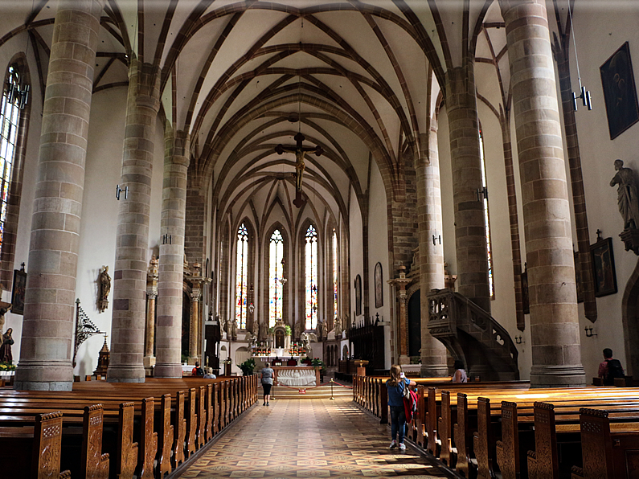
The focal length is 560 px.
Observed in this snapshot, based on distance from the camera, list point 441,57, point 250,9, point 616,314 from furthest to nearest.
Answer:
point 250,9 → point 441,57 → point 616,314

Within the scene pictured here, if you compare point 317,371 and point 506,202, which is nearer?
point 506,202

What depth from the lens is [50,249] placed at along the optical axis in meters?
8.43

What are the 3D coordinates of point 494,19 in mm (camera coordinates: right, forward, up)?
(4836, 15341, 6068)

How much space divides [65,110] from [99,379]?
9.22m

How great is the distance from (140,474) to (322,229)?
1307 inches

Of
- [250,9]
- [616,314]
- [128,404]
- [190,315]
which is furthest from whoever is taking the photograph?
[190,315]

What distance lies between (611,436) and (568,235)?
19.4ft

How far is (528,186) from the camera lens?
28.2ft

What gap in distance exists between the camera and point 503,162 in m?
17.3

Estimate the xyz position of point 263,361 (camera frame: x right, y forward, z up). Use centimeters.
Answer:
(-289, 2852, -626)

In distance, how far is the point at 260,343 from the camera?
34.7 m

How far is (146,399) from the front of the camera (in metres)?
4.98

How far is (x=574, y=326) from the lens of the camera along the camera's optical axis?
802 cm

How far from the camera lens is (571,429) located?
383cm

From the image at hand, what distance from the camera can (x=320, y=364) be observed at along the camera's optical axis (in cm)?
2639

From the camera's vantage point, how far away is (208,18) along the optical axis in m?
15.7

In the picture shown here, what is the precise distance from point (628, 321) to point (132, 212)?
35.2 feet

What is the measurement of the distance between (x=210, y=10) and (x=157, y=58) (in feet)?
9.05

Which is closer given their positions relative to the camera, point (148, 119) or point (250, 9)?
point (148, 119)

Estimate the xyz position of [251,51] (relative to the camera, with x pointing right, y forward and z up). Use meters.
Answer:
(-2.34, 19.21, 6.50)

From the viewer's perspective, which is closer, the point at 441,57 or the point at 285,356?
the point at 441,57

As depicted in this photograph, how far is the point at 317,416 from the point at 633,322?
6787 mm
